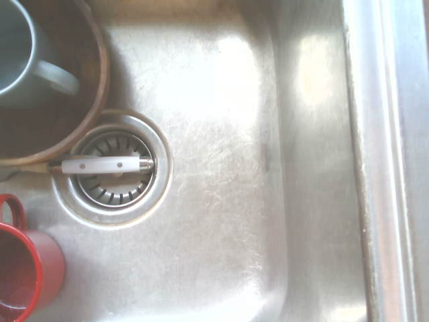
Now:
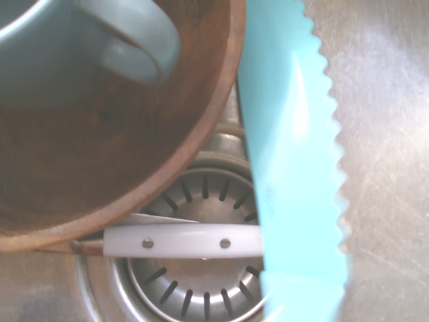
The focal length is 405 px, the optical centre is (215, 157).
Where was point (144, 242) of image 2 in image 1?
[80, 166]
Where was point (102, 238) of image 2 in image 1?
[60, 165]
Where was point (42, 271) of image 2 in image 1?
[36, 182]
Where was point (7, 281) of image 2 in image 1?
[19, 188]
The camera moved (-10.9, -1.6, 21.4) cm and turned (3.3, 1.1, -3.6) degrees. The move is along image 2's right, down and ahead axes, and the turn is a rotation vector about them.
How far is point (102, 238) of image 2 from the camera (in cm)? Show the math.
Same point in image 1: (60, 165)
Lens distortion: small
Corrected for the turn = (60, 165) rotated by (-3.3, -1.1, 3.6) degrees = (50, 178)
Parallax in y = 178 - 238 = -60 px
Pixels from centre = 178 - 157 = 21 px
Depth = (focal length * move down - pixels from centre * move ahead) / parallax = (405 * (-1.6) - 21 * 21.4) / (-60) = (-648 - 449.4) / (-60) = -1097.4 / (-60) = 18.3 cm
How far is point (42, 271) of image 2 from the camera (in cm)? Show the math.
Same point in image 1: (36, 182)
Lens distortion: small
Corrected for the turn = (36, 182) rotated by (-3.3, -1.1, 3.6) degrees = (24, 194)
Parallax in y = 194 - 271 = -77 px
Pixels from centre = 194 - 157 = 37 px
Depth = (focal length * move down - pixels from centre * move ahead) / parallax = (405 * (-1.6) - 37 * 21.4) / (-77) = (-648 - 791.8) / (-77) = -1439.8 / (-77) = 18.7 cm
